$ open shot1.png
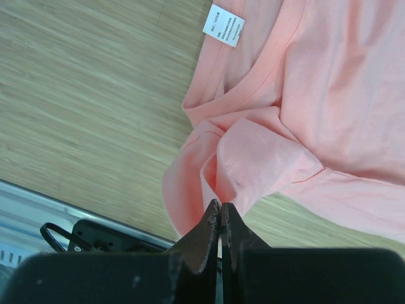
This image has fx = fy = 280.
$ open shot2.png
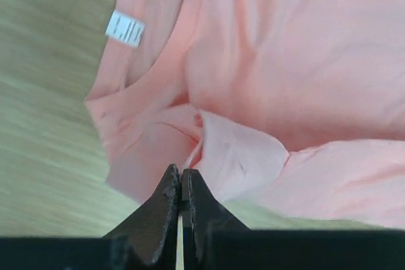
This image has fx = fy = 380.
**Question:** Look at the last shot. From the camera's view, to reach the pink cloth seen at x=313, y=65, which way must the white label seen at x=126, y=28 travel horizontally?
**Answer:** right

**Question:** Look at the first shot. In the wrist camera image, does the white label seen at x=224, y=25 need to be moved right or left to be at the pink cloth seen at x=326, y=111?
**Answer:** right

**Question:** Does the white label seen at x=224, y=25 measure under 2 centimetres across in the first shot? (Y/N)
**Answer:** N

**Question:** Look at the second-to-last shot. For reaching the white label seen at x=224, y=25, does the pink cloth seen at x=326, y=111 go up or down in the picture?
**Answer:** up

